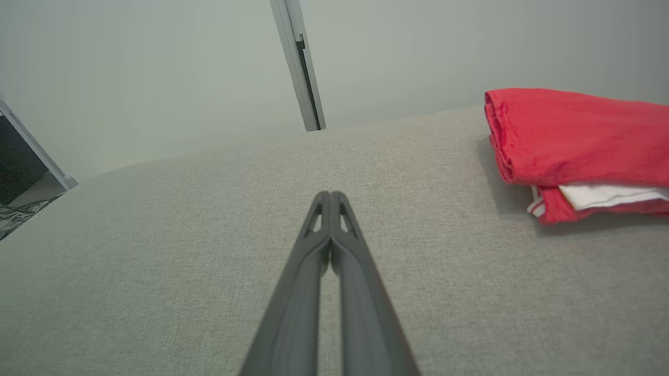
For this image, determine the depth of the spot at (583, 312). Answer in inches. 6.0 inches.
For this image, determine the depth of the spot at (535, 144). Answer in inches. 8.4 inches.
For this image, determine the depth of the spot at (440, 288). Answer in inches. 7.1 inches.
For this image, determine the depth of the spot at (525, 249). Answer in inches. 7.5 inches.
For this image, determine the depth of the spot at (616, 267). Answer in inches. 6.6 inches.
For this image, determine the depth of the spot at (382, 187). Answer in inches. 10.9 inches.
